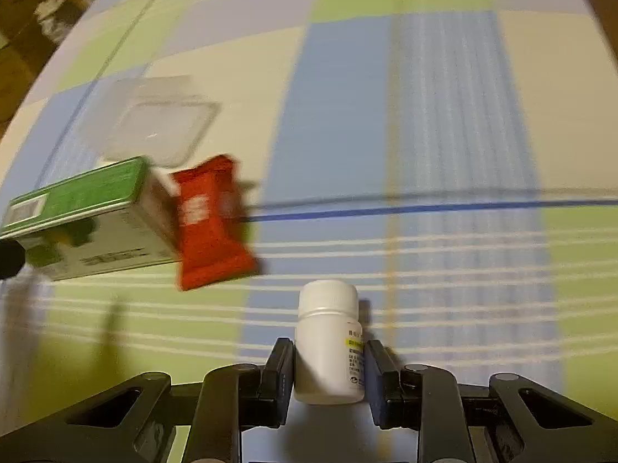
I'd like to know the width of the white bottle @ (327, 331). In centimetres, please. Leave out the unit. 2.3
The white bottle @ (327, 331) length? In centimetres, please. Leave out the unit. 4.3
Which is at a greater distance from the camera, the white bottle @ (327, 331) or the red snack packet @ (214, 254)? red snack packet
